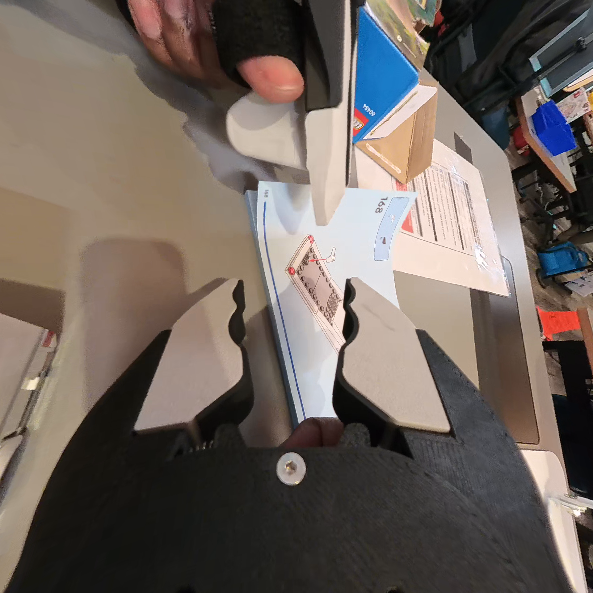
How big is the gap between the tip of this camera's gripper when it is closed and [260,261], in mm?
38

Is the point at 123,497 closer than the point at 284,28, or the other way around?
the point at 123,497

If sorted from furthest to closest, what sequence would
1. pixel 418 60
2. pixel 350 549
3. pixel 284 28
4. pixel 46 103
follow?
pixel 418 60
pixel 46 103
pixel 284 28
pixel 350 549

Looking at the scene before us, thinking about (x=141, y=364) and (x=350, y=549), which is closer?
(x=350, y=549)

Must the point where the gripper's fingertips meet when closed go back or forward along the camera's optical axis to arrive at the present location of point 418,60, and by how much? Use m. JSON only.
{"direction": "forward", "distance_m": 0.049}

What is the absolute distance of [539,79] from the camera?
1.25m

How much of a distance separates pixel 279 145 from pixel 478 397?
129mm

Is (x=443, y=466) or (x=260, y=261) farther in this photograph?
(x=260, y=261)

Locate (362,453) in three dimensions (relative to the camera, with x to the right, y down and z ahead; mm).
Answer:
(14, 33, 52)

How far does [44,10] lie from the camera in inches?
5.58

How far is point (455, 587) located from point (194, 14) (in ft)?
0.69

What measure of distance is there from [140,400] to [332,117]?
12.3 centimetres

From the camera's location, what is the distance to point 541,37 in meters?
1.27

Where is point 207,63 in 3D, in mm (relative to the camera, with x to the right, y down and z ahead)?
(-48, -126, 134)

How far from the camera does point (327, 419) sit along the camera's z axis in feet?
0.42

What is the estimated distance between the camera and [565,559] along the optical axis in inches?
10.33

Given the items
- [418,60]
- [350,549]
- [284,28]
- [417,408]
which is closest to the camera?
[350,549]

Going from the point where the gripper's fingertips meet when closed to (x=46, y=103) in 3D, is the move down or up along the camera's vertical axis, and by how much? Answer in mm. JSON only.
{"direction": "up", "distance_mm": 94}

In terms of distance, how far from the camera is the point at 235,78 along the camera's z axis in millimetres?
113

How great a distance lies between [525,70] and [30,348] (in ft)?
7.25

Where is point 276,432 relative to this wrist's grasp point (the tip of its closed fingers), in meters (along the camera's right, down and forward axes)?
(-0.011, 0.091, 0.007)

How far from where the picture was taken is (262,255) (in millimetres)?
170

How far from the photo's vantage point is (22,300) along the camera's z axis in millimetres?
110

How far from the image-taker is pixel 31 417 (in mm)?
104

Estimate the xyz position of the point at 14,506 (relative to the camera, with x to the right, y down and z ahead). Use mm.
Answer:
(-108, 81, 96)

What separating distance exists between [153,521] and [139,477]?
0.01 m

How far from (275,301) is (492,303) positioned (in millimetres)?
323
